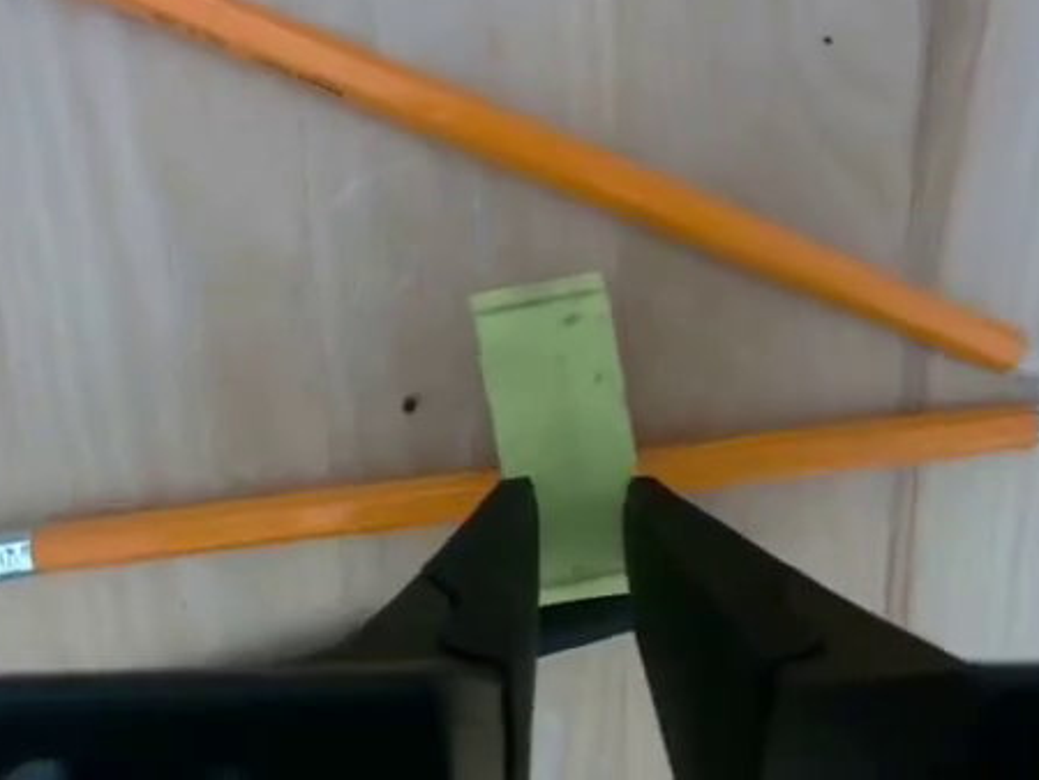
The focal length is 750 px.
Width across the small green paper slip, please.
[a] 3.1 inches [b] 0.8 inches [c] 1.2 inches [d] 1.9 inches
[b] 0.8 inches
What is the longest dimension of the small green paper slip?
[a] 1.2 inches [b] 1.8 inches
[b] 1.8 inches
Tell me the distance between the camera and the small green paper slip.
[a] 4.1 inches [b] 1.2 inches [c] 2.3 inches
[a] 4.1 inches
